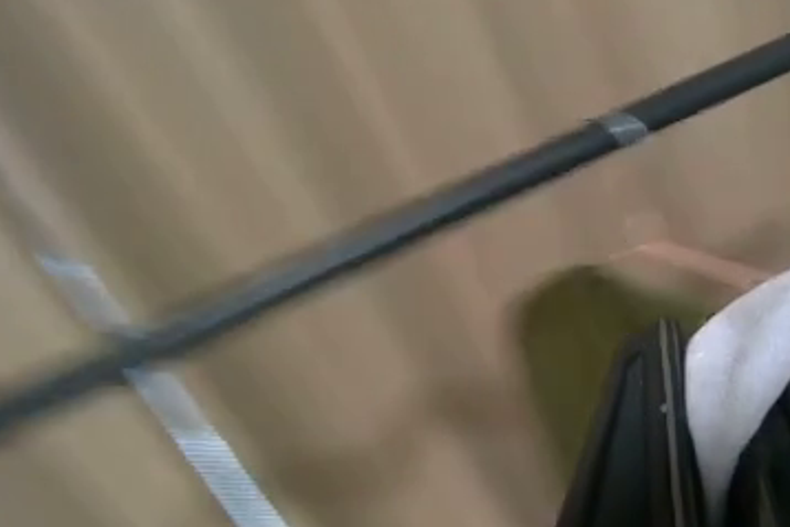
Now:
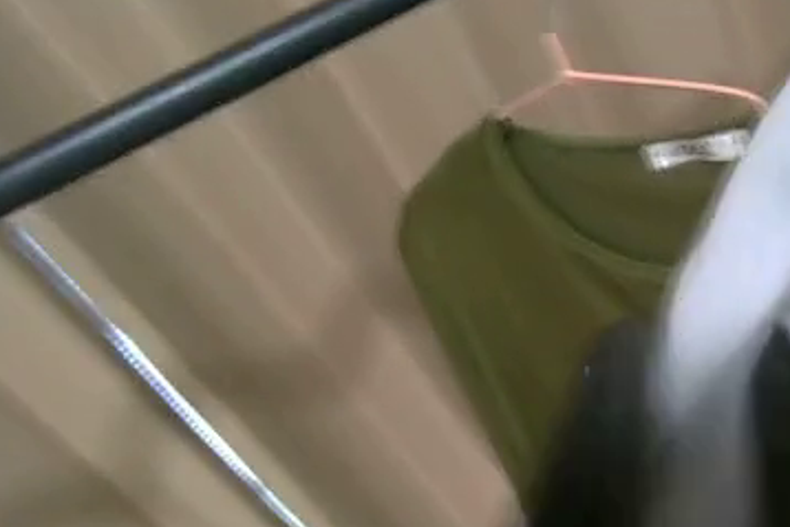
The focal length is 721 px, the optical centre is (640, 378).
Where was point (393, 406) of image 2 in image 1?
[435, 511]
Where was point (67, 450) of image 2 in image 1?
out of view
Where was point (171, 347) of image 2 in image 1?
[238, 447]
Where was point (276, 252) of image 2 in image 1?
[349, 365]
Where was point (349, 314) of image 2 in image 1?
[406, 424]
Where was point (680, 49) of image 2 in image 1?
[730, 201]
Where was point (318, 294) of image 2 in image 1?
[381, 404]
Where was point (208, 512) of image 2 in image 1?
out of view
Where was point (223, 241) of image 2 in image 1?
[303, 353]
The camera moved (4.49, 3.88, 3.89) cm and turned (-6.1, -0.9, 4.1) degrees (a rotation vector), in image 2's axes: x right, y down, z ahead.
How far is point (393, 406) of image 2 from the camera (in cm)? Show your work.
Same point in image 1: (435, 511)
Lens distortion: small
Without the rotation = (435, 511) rotated by (6.1, 0.9, -4.1) degrees = (457, 446)
Shift in x = 457 - 393 = 64 px
Pixels from centre = 457 - 640 = -183 px
Depth = (focal length × move right - pixels from centre × move ahead) / shift = (721 × 4.49 - (-183) × 3.89) / 64 = (3237.29 - (-711.87)) / 64 = 3949.16 / 64 = 61.7 cm
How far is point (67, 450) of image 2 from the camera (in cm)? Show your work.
Same point in image 1: out of view, so can't triangulate
Depth ≈ 51.9 cm
